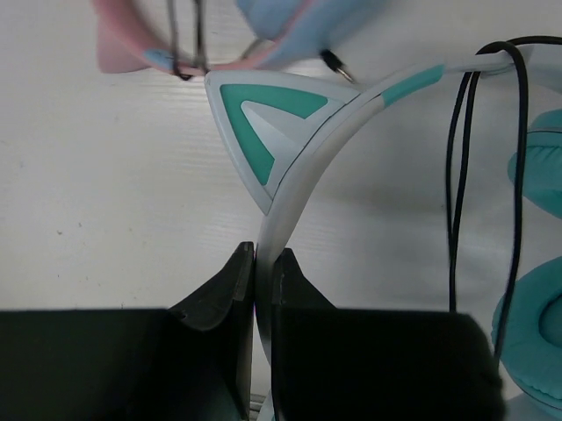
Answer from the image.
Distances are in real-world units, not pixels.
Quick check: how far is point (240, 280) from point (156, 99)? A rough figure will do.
213 millimeters.
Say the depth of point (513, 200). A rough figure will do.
248 millimeters.
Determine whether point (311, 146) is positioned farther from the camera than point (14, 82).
No.
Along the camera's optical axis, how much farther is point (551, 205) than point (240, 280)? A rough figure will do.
44 millimeters.
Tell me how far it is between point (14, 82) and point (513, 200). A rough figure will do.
400 millimeters.
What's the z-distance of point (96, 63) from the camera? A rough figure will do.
263 millimeters.
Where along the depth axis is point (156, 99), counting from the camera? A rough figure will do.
265 millimeters.
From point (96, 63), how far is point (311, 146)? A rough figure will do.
231 millimeters.
